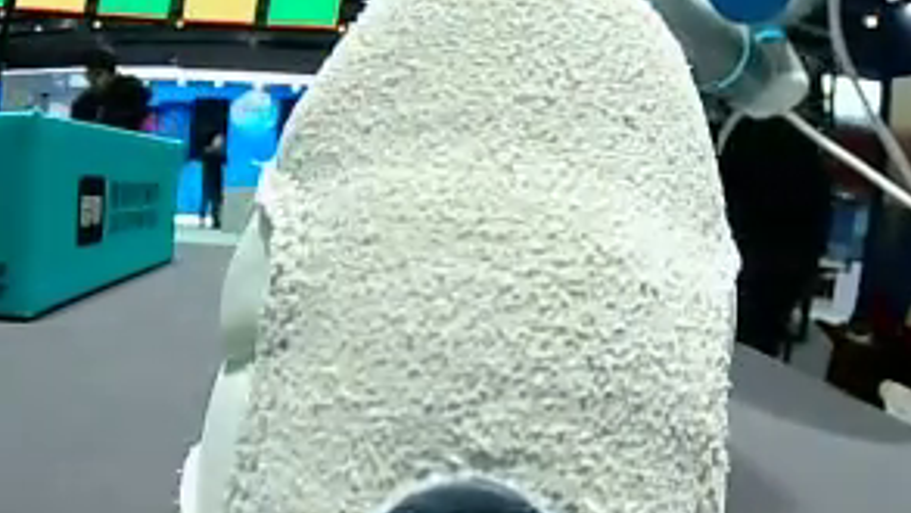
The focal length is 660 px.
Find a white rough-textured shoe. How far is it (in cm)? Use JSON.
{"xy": [480, 278], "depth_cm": 6.3}
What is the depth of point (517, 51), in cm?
6.7
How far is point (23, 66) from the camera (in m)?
4.595
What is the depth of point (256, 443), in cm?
6.4
